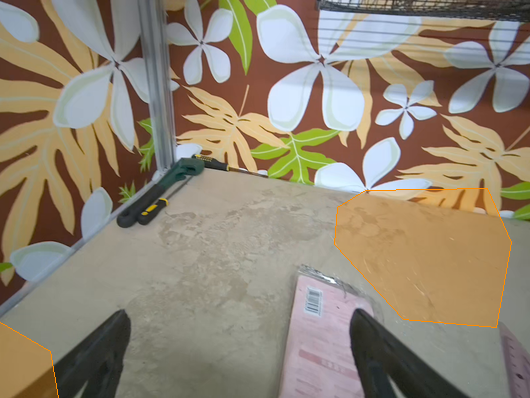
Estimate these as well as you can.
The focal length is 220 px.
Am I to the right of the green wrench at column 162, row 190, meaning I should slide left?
Yes.

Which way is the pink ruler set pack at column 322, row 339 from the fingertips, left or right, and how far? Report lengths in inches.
3.0 in to the right, more or less.

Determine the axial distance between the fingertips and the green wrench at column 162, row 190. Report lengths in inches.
Roughly 11.7 in ahead of the tips.

